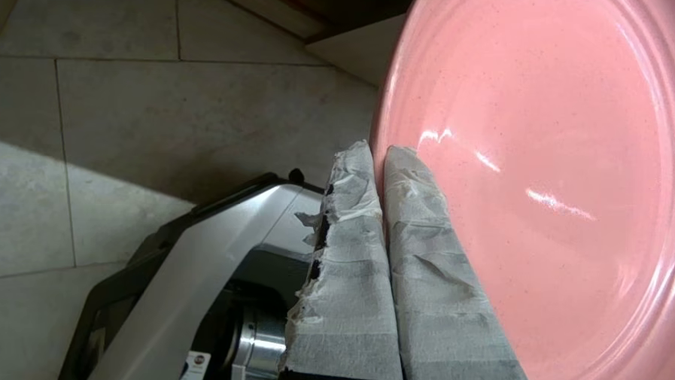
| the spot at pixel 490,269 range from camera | 168 millimetres. |
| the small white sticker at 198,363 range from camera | 657 millimetres. |
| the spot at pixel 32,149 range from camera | 724 millimetres. |
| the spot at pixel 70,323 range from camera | 767 millimetres. |
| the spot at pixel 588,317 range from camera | 187 millimetres. |
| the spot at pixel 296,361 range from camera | 73 millimetres. |
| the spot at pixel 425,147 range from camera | 155 millimetres. |
